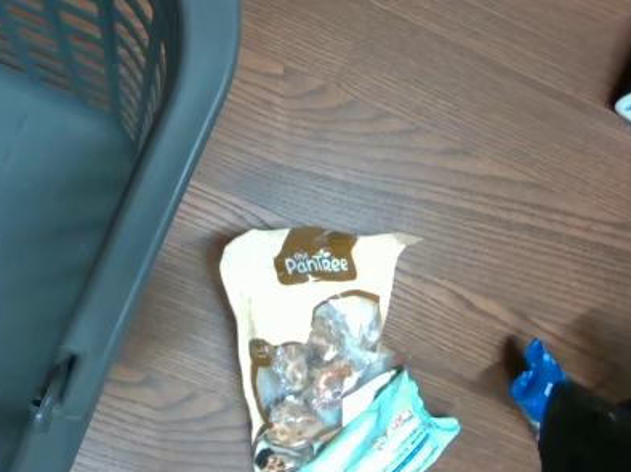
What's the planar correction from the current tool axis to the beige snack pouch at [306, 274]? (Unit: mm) right by 35 mm; down by 138 mm
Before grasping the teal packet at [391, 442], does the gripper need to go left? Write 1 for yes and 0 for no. 0
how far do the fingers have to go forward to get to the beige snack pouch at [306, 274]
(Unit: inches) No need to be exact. 11 in
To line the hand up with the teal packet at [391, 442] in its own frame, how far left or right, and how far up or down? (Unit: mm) right by 104 mm; down by 264 mm
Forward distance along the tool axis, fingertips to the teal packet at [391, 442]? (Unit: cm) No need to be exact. 22 cm
